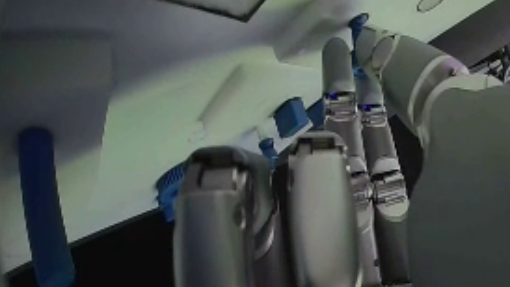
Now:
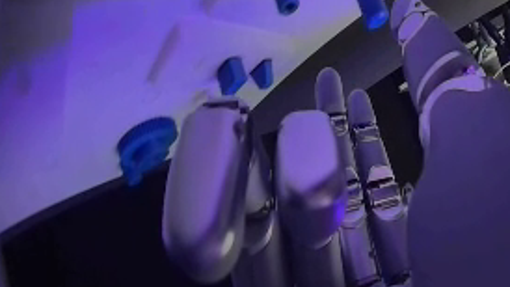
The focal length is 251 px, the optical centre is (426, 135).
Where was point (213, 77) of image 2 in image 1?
[269, 116]
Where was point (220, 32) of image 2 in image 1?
[285, 75]
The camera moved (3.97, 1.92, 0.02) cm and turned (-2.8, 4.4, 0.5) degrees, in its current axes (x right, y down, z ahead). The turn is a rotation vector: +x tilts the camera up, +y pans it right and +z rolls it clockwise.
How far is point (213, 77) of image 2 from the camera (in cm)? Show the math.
Match in image 1: (269, 116)
Lens distortion: too large to triangulate
Estimated depth: about 15.4 cm
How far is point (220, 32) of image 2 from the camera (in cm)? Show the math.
Match in image 1: (285, 75)
Lens distortion: too large to triangulate
Estimated depth: about 12.4 cm
